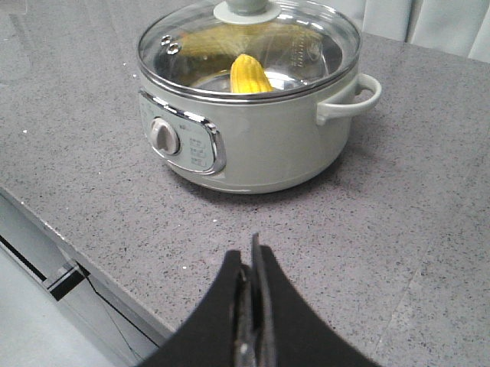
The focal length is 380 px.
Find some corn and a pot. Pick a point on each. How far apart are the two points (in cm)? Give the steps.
Corn: at (247, 76), depth ≈ 44.1 cm
Pot: at (240, 143), depth ≈ 35.3 cm
Offset in the image plane ≈ 8.6 cm
Depth offset = 44.1 - 35.3 = 8.8 cm
Total distance = √(offset in the image plane² + depth offset²) = √(8.6² + 8.8²) = 12.3 cm
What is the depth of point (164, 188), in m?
0.446
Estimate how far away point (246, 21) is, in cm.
37.0
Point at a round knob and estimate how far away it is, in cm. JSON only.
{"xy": [164, 138], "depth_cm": 37.8}
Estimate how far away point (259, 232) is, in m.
0.393
